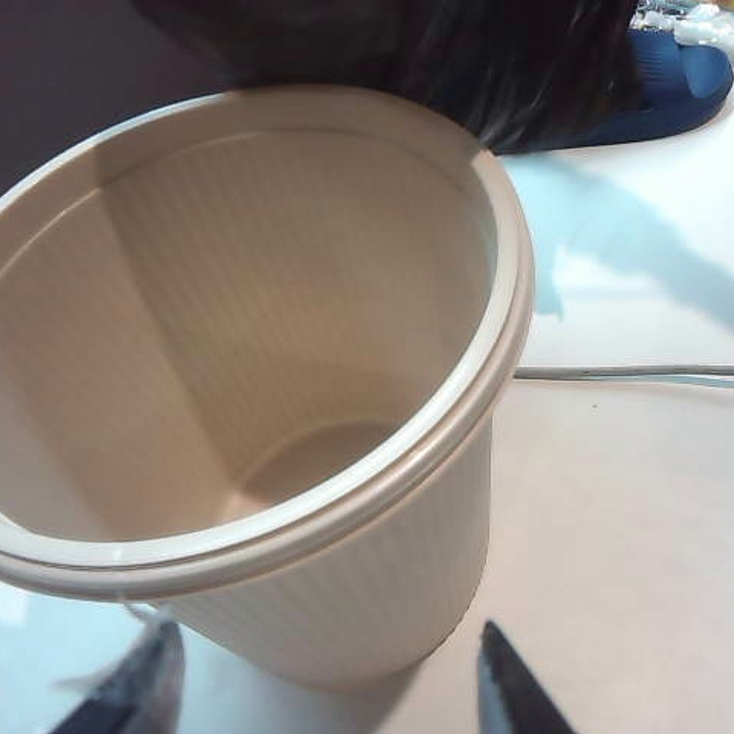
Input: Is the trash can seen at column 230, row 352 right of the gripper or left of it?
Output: left
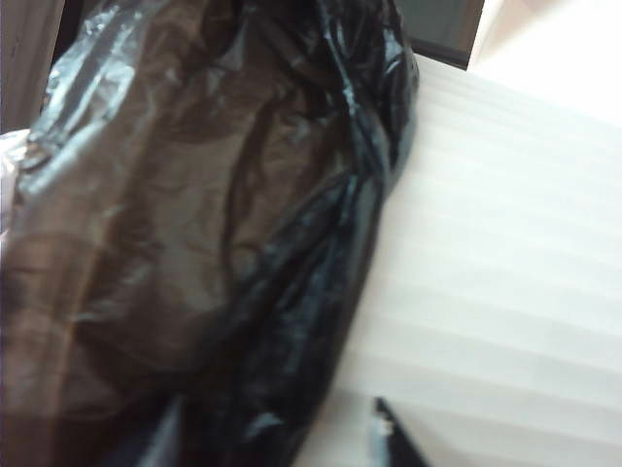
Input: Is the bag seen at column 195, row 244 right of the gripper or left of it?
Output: left
